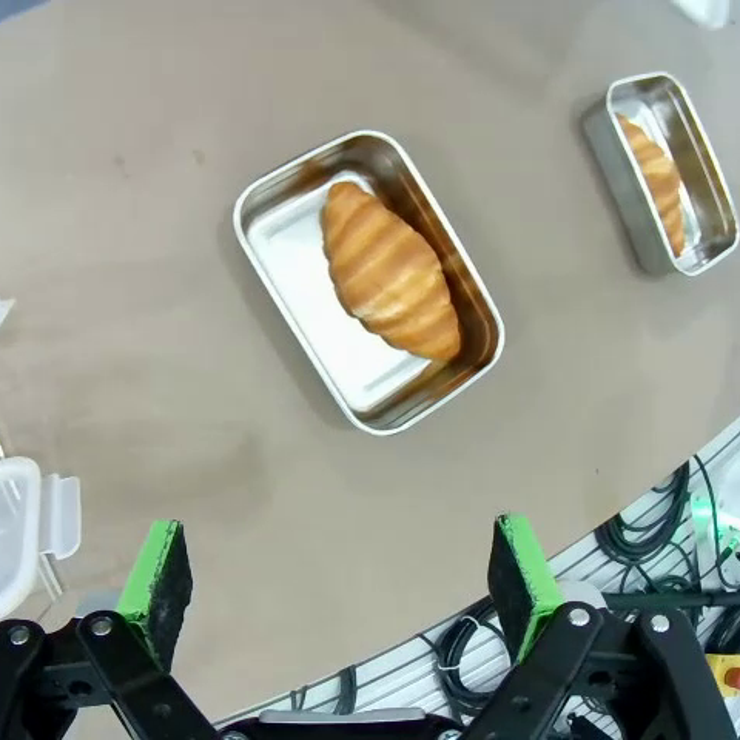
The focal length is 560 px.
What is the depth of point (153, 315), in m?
0.376
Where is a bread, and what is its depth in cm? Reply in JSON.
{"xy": [659, 170], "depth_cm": 40.6}
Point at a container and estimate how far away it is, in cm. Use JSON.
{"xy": [652, 99], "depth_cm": 43.3}
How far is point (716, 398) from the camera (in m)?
0.487
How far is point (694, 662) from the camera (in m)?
0.073
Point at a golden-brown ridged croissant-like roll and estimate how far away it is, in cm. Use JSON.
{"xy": [386, 270], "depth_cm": 36.1}
